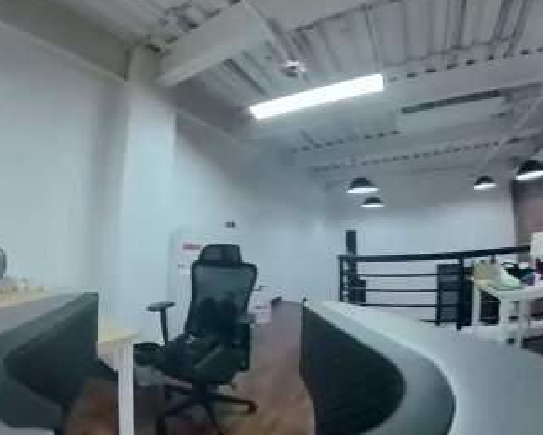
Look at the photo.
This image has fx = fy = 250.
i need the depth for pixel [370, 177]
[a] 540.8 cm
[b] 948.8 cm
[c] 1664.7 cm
[a]
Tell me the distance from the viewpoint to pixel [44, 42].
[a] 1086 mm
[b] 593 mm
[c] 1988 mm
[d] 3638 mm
[a]
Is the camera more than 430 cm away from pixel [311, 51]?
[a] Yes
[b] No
[b]
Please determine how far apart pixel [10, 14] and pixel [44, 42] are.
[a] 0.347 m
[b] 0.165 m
[a]
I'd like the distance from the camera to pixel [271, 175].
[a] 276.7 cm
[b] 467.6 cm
[b]
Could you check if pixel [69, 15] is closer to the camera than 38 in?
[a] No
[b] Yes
[a]
